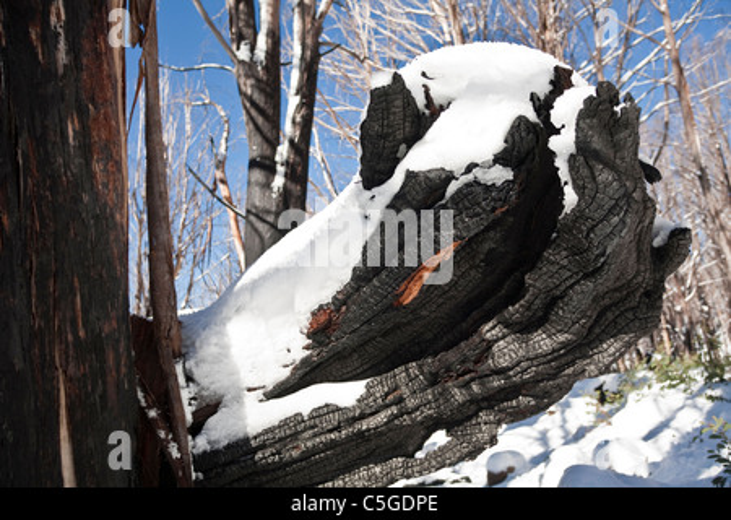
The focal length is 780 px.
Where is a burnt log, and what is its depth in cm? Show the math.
Position in the image: (473, 319)
Edges: (200, 485), (634, 153)
Size in the image = sqrt((634 - 200)**2 + (485 - 153)**2) = 546 px
True size ~ 150.0 cm
Distance = focal length * true size / size in the image = 780 * 150.0 / 546 = 214.3 cm
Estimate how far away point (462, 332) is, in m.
2.209
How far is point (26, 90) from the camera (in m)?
1.777
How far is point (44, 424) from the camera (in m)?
1.721
